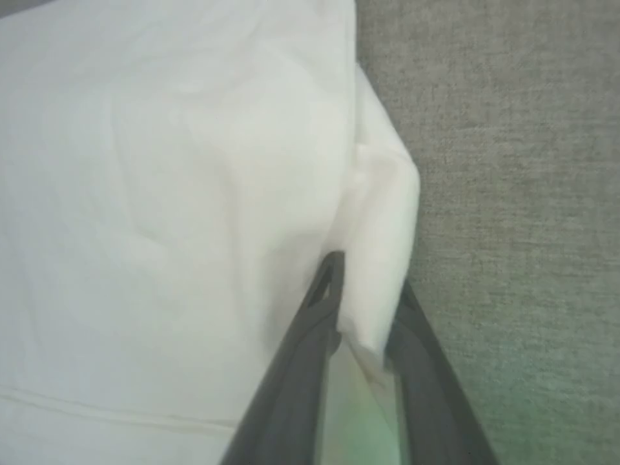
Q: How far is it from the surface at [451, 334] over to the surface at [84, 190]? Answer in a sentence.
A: That's roughly 6.3 inches.
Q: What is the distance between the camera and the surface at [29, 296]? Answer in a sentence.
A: The depth is 6.6 inches.
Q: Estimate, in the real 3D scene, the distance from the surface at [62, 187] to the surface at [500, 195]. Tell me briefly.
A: Just about 7.1 inches.
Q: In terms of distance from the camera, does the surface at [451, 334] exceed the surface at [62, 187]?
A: No
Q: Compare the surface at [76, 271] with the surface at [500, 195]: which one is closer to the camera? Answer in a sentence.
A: It looks like the surface at [500, 195] is nearer.
